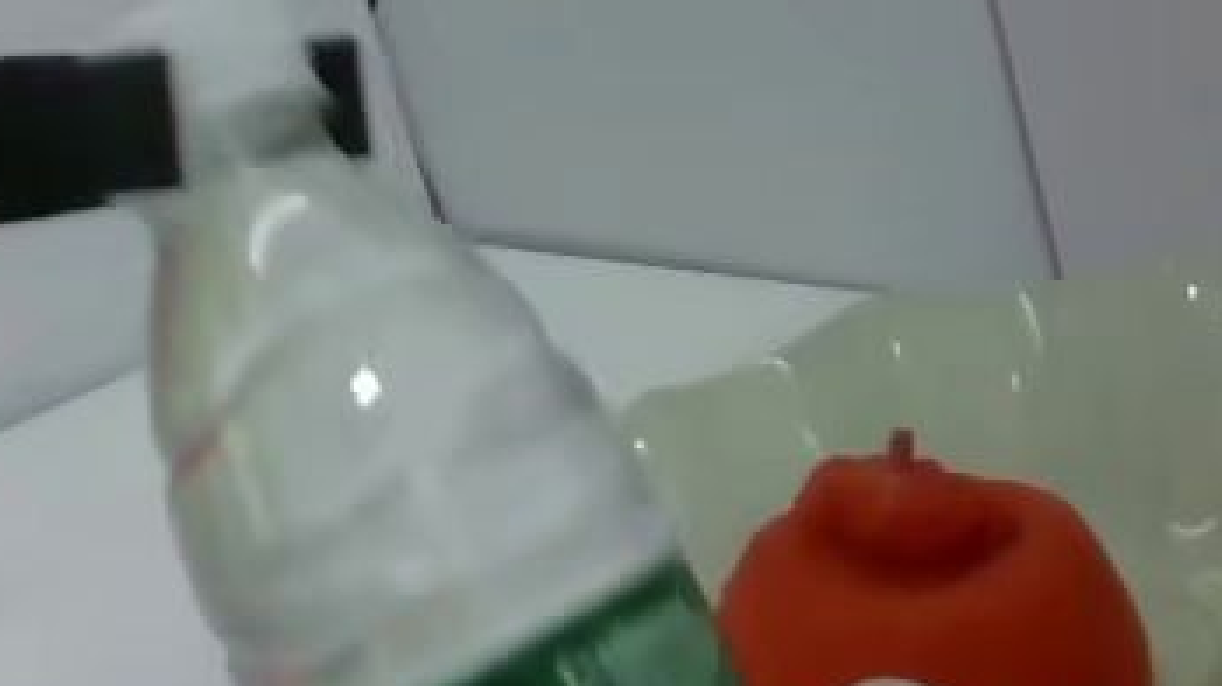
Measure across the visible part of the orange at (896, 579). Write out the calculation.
Real size ≈ 7.8 cm
Edges: (726, 582), (1121, 577)
Size in the image = √((1121 − 726)² + (582 − 577)²) = 395 px
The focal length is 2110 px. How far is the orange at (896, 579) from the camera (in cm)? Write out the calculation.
Depth = focal length × real size / size in the image = 2110 × 7.8 / 395 = 41.7 cm
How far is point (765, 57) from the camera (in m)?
0.75
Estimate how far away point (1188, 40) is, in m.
0.59
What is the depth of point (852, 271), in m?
0.76
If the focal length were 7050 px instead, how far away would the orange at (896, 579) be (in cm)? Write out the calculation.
Depth = focal length × real size / size in the image = 7050 × 7.8 / 395 = 139.2 cm
